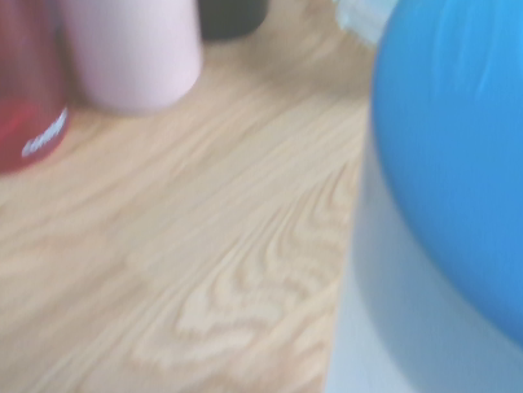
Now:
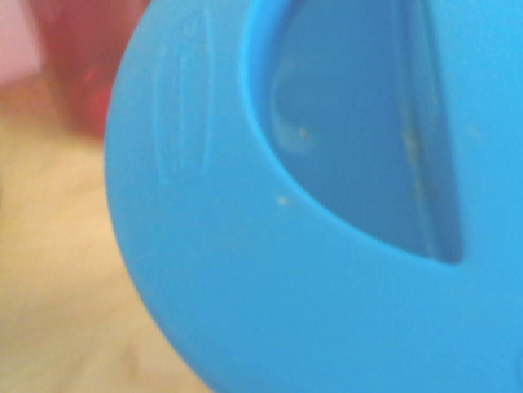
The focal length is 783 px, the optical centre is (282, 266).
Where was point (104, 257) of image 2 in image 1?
[22, 287]
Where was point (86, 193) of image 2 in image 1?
out of view
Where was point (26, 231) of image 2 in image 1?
out of view
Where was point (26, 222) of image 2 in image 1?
out of view
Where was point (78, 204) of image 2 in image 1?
out of view
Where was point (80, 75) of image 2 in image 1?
out of view
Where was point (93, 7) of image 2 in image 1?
out of view
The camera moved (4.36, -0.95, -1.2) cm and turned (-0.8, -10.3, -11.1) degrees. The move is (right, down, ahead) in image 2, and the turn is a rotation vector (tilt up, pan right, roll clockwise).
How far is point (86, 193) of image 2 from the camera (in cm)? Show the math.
Same point in image 1: out of view, so can't triangulate
Depth by eye ≈ 49.7 cm
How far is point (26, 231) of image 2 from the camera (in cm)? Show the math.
Same point in image 1: out of view, so can't triangulate
Depth by eye ≈ 48.0 cm
